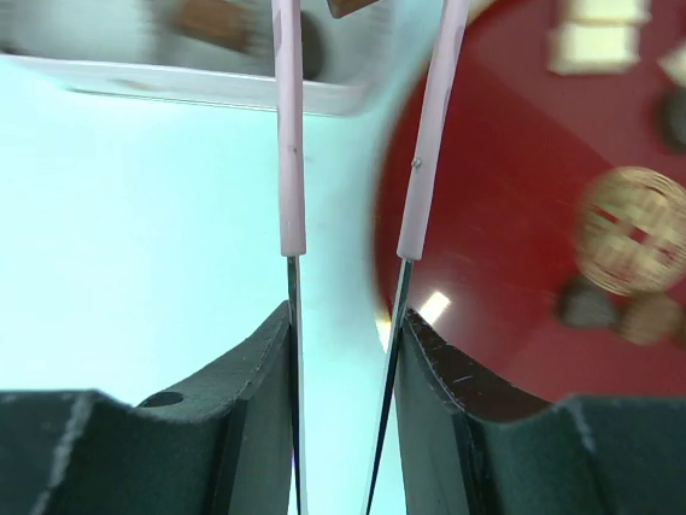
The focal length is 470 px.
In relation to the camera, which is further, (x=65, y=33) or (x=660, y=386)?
(x=660, y=386)

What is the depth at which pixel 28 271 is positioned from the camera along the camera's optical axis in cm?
26.7

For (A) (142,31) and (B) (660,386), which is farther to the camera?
(B) (660,386)

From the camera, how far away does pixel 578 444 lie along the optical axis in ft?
0.11

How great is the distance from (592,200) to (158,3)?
0.810ft

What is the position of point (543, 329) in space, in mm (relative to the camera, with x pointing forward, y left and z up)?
(265, -114, -41)

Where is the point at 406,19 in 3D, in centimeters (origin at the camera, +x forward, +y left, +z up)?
(25.2, -3.4, 12.8)

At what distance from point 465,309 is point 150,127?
0.20 m

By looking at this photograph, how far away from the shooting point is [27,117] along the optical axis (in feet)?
0.85

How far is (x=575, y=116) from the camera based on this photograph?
0.831ft

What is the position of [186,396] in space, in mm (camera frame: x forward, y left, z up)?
(75, 25, -22)

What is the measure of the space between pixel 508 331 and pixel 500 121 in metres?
0.12

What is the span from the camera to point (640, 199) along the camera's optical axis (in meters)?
0.26

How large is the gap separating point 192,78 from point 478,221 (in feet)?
0.53

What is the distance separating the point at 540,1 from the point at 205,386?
0.851 feet

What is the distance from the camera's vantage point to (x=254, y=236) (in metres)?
0.26

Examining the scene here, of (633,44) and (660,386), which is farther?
(660,386)

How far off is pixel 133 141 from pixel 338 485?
229 mm

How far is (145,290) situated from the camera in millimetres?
267

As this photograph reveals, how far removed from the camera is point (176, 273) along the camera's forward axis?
266mm

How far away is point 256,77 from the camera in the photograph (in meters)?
0.20
